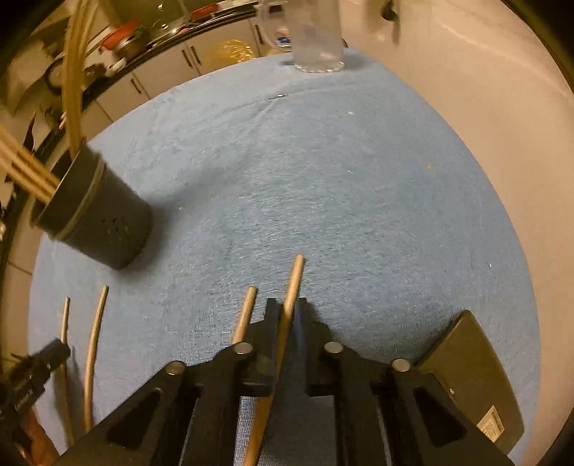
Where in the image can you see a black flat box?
(474,373)

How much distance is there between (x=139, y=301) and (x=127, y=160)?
0.216 meters

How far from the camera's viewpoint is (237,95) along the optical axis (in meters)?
0.241

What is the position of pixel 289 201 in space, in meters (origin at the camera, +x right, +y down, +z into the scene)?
(0.005, -0.033, 0.157)

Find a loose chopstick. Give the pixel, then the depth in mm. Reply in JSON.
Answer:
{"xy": [246, 315], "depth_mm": 128}

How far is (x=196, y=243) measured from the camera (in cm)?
15.8

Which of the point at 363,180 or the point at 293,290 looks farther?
the point at 363,180

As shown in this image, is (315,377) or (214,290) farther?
(214,290)

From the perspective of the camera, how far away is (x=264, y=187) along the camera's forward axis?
0.547 ft

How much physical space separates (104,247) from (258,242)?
124 mm

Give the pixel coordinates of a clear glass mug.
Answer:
(316, 36)

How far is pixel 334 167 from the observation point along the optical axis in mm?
163

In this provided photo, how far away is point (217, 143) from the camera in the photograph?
0.662 feet

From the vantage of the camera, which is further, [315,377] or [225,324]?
[225,324]

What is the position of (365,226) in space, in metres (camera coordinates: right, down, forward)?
(0.055, -0.015, 0.140)

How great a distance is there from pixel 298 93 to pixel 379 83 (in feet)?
0.372

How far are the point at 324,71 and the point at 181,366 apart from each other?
36.0 centimetres

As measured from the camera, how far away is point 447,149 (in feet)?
0.504

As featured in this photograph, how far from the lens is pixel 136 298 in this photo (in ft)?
0.492

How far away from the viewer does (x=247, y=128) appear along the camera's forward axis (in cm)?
20.3
